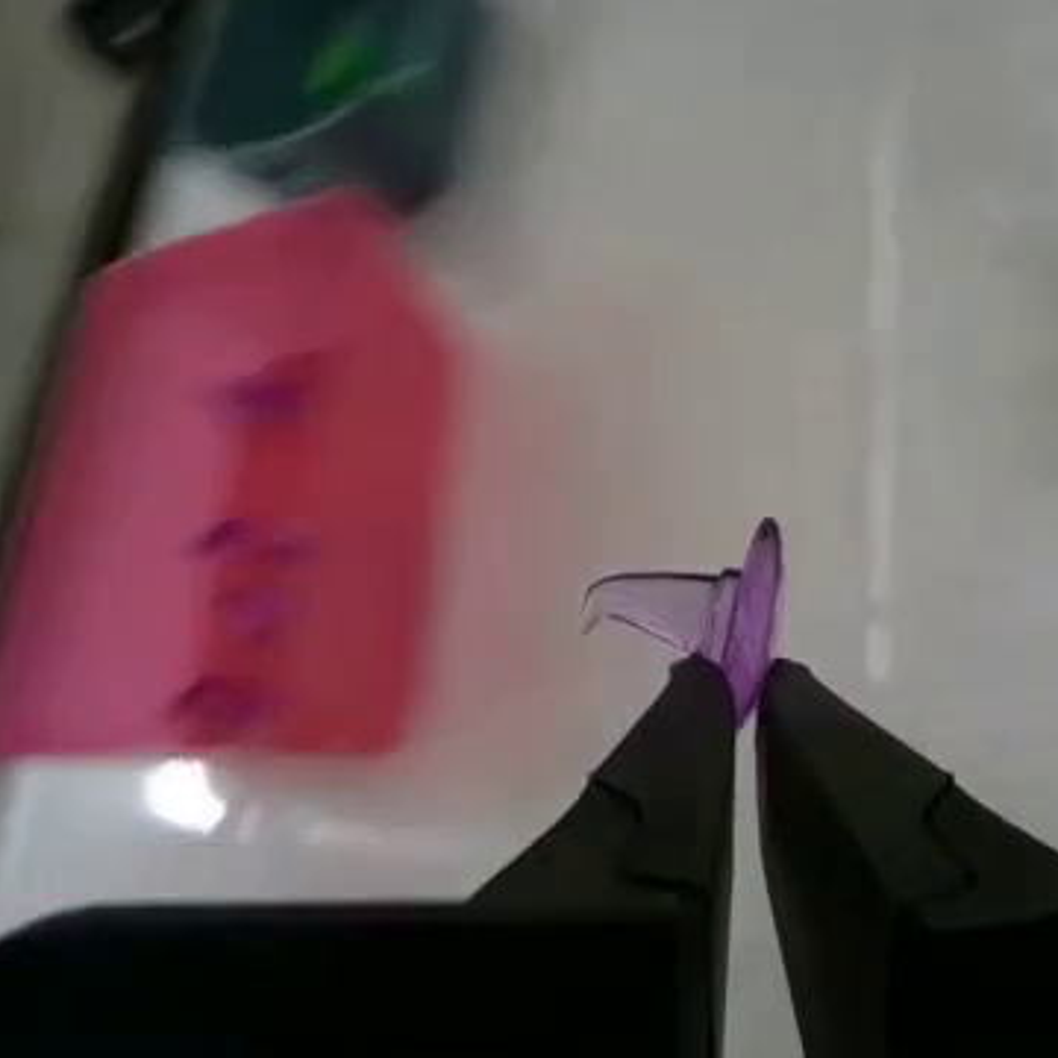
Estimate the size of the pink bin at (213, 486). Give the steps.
Real size ≈ 18.9 cm
Opposite edges: (191, 752), (263, 214)
Size in pixels = sqrt((263 - 191)^2 + (752 - 214)^2) = 543 px
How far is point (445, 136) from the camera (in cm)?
38.2
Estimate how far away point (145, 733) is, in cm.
33.2
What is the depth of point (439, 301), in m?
0.373
